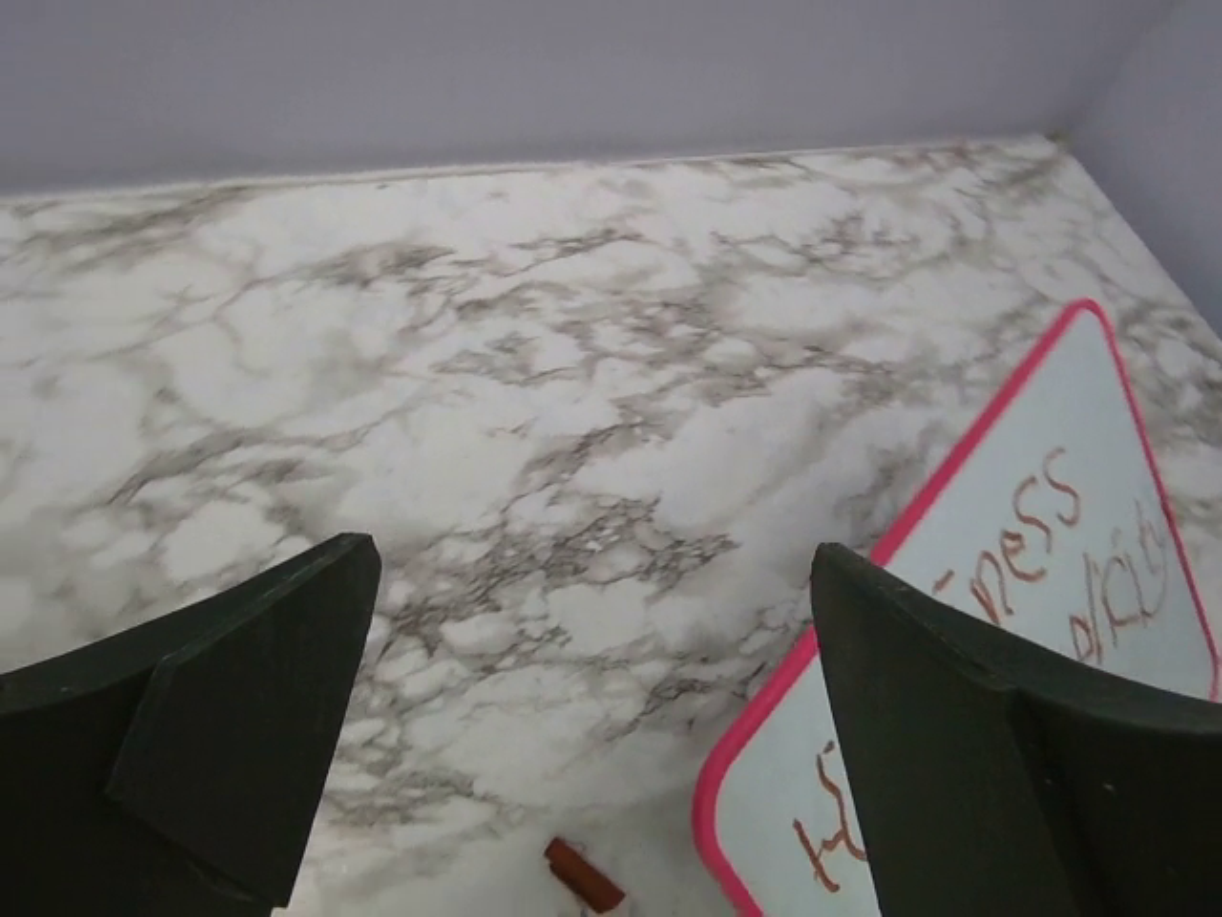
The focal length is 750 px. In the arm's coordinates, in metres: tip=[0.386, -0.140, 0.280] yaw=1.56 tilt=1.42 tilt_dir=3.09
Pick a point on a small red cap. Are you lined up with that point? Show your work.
Small red cap: at (583, 874)
Spot straight below the gripper: (473, 769)
Gap right in the picture ≈ 0.055 m
Gap up in the picture ≈ -0.045 m
Picture right, in the arm's axes = (cos(yaw), sin(yaw)) = (cos(1.56), sin(1.56)) = (0.011, 1.000)
Picture up, in the arm's axes = (-sin(yaw), cos(yaw)) = (-1.000, 0.011)
Move = gap right × picture right + gap up × picture up = 0.055 × (0.011, 1.000) + (-0.045) × (-1.000, 0.011) = (0.046, 0.055) m
New position = tip + move = (0.386, -0.140) + (0.046, 0.055) = (0.432, -0.085) m
Distance to move = √(0.046² + 0.055²) = 0.072 m
Lined up (within 0.02 m)? 0.072 ≥ 0.02, so no
